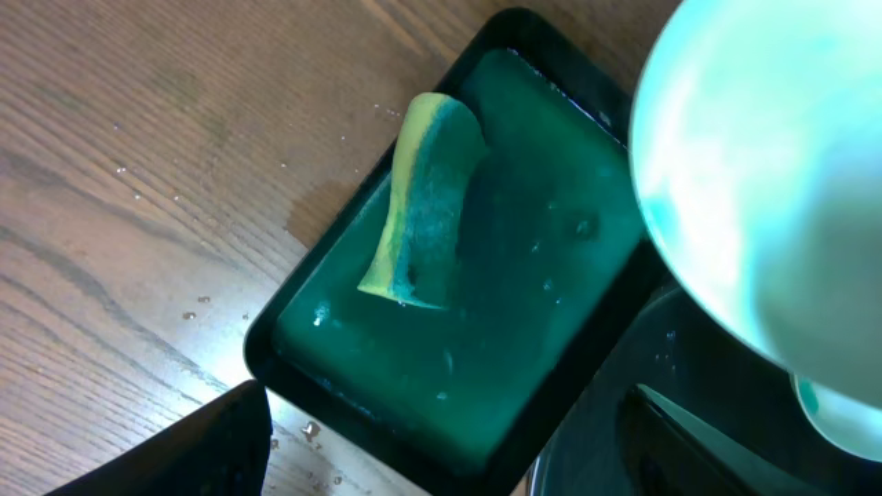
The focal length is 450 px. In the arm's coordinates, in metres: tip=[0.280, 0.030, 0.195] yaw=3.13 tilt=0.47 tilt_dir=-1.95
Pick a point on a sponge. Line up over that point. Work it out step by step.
Sponge: at (438, 149)
Spot straight below the gripper: (390, 305)
Error right in the picture ≈ 0.024 m
Error up in the picture ≈ 0.085 m
Picture right, in the arm's axes = (cos(yaw), sin(yaw)) = (cos(3.13), sin(3.13)) = (-1.000, 0.012)
Picture up, in the arm's axes = (-sin(yaw), cos(yaw)) = (-0.012, -1.000)
Move = error right × picture right + error up × picture up = 0.024 × (-1.000, 0.012) + 0.085 × (-0.012, -1.000) = (-0.025, -0.085) m
New position = tip + move = (0.280, 0.030) + (-0.025, -0.085) = (0.255, -0.055) m
Length of the move = √((-0.025)² + (-0.085)²) = 0.089 m
Already lined up (within 0.02 m)? 0.089 ≥ 0.02, so no
